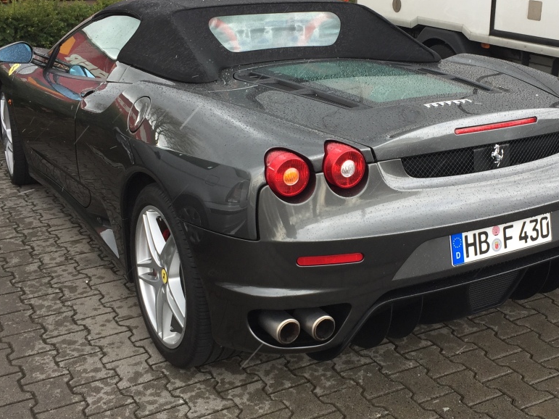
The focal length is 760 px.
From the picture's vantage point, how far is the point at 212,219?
2.67 meters

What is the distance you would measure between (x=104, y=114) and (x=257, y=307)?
1.40 metres

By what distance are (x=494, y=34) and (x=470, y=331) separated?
11.9 feet

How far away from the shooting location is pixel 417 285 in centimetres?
270

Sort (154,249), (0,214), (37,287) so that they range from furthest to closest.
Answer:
(0,214), (37,287), (154,249)

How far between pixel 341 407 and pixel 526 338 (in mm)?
1008

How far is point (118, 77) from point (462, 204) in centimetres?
183

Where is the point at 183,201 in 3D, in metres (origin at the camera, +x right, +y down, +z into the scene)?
(-0.35, -0.03, 2.81)

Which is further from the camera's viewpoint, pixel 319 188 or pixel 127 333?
pixel 127 333

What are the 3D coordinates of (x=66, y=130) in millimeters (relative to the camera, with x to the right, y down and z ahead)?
(-1106, -412, 4098)

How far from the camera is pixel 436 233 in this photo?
2603 millimetres

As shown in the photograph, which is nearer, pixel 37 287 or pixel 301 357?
pixel 301 357

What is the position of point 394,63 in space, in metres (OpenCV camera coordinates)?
(0.58, -0.75, 3.84)

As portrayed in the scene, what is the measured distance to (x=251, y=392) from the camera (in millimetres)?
3104

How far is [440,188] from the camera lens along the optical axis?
2678mm

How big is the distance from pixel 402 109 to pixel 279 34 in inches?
45.4

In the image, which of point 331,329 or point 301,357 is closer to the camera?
point 331,329

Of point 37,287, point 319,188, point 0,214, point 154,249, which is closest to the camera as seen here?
point 319,188

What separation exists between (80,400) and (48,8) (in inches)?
229

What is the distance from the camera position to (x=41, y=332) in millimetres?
3678

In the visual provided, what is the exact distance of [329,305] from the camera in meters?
2.62

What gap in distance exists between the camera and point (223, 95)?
309 cm

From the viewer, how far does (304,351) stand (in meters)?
2.69
